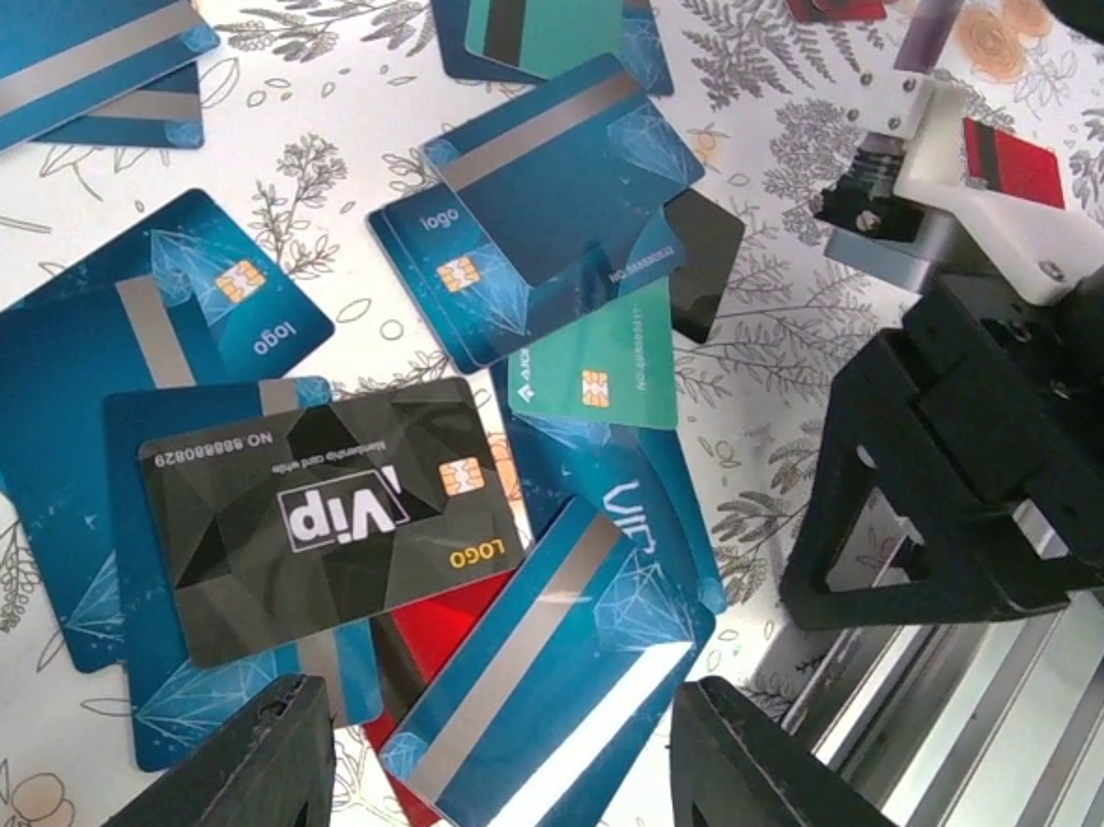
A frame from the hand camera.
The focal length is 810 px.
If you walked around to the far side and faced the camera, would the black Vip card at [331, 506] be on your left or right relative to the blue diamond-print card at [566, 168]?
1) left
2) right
2
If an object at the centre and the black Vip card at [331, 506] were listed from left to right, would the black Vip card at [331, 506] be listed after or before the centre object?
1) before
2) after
1
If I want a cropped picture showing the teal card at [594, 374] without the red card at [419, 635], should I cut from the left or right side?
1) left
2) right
1
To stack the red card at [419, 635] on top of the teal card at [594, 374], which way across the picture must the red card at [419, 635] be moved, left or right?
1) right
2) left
1
